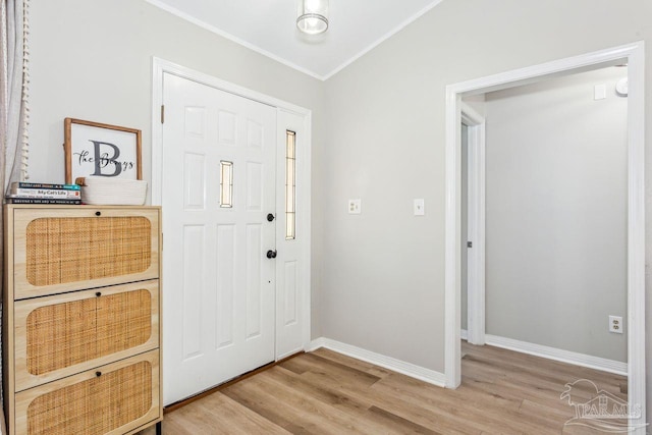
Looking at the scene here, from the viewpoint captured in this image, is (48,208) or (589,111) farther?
(589,111)

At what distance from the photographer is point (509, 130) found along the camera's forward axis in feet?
10.6

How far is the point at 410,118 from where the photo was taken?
8.78 ft

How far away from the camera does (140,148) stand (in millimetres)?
1996

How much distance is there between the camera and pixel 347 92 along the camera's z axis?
3072mm

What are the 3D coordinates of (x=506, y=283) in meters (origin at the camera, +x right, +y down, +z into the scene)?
(1.66, 0.61, 3.24)

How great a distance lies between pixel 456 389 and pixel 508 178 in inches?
75.1

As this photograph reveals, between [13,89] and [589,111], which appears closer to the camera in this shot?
[13,89]

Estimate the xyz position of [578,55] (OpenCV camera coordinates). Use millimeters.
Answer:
(1439, -924, 2012)

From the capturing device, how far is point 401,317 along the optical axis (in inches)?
107

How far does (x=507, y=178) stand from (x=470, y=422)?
2.13 metres

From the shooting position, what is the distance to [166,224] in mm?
2131

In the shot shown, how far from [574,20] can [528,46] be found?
24 cm

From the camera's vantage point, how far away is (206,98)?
2.33 metres

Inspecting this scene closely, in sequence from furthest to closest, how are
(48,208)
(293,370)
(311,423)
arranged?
(293,370), (311,423), (48,208)

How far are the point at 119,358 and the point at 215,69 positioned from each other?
71.8 inches

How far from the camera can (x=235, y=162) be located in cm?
251

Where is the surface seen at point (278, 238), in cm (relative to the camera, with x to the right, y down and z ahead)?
(-38, 17, 283)

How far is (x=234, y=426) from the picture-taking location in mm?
1985

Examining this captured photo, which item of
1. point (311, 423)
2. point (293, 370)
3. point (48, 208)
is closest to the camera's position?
point (48, 208)

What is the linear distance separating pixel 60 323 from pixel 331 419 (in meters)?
1.49

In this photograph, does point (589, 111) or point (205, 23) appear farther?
point (589, 111)

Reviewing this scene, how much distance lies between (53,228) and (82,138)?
564mm
